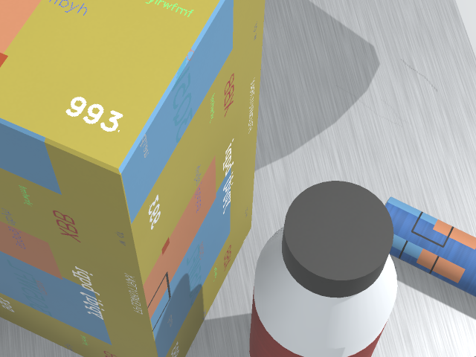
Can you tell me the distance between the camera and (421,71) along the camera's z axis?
0.43m

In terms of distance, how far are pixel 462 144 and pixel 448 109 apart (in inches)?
0.72

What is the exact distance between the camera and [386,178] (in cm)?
40.5

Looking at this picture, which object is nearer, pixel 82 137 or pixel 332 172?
pixel 82 137

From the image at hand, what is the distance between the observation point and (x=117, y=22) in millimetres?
220

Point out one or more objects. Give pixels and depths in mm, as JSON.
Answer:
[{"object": "bottle", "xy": [325, 277], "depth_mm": 254}]

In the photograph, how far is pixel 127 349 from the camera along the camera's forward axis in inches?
12.82

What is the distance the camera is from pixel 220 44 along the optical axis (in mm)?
236

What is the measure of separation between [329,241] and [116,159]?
7.8 cm

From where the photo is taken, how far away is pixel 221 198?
31.1cm

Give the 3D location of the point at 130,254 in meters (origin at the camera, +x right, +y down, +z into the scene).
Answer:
(-0.027, 0.019, 0.242)

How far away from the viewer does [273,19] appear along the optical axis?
44.3 centimetres

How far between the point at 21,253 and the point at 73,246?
35mm

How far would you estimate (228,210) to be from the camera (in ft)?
1.09

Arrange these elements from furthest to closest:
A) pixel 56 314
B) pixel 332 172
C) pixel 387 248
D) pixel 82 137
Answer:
pixel 332 172, pixel 56 314, pixel 387 248, pixel 82 137

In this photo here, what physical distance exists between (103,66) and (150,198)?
36 mm

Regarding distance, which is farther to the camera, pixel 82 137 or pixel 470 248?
pixel 470 248

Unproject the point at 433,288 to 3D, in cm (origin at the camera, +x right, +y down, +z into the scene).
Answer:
(7.8, 4.4, 38.2)
